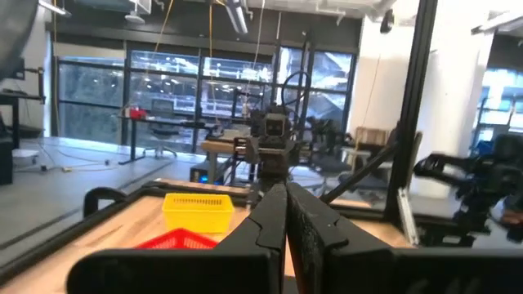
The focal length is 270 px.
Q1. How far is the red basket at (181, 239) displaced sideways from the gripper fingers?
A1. Should be 15.5 cm to the left.

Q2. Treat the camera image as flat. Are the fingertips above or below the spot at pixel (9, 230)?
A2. In the camera image, the fingertips are above the spot at pixel (9, 230).

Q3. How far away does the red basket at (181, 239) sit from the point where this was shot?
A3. It's roughly 46.2 cm from the lens.

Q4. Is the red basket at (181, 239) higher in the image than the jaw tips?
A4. No.

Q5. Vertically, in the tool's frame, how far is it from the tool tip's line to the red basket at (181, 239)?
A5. Target offset 25.1 cm down.

